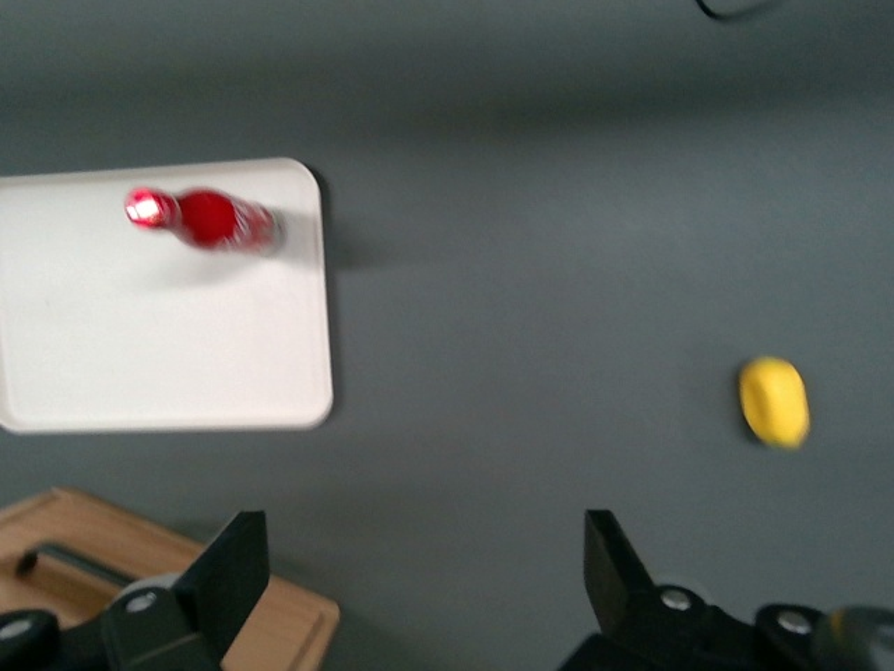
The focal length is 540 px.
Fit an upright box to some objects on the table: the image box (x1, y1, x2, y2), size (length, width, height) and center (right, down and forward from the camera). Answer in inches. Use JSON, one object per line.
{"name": "yellow lemon", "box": [739, 356, 810, 450], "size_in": [3.3, 2.1, 1.7], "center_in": [12.2, 2.5, 20.0]}

